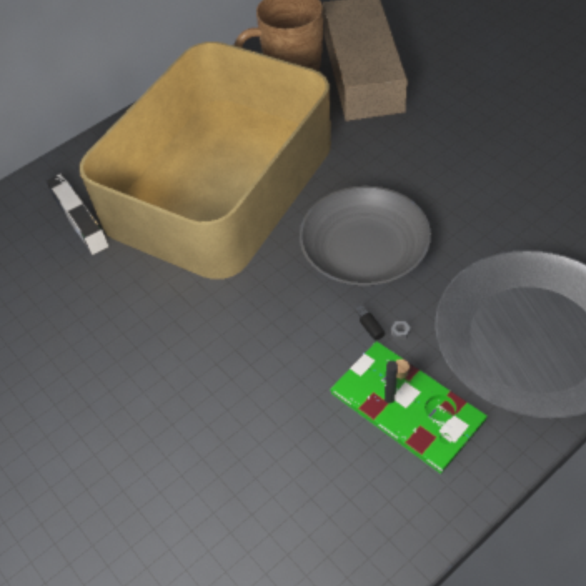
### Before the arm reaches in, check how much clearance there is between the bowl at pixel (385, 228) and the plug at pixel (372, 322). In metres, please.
0.019m

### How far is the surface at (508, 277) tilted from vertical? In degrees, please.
66°

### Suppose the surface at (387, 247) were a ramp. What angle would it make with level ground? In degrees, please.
0°

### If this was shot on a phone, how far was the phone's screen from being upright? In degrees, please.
53°

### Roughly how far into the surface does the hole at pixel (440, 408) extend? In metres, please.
0.007m

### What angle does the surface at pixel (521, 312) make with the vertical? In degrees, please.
90°

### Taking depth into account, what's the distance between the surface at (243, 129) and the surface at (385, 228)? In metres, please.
0.229m

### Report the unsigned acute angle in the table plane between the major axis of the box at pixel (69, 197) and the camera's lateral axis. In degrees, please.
57°

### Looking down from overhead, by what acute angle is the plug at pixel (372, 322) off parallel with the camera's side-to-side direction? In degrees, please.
61°

